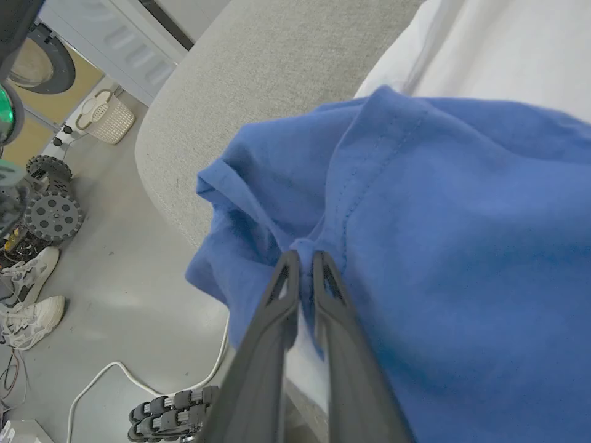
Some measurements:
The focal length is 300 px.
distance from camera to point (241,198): 137 mm
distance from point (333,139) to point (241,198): 48 mm
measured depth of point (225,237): 135 mm
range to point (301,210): 134 mm
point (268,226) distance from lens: 131 mm
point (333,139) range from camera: 122 mm
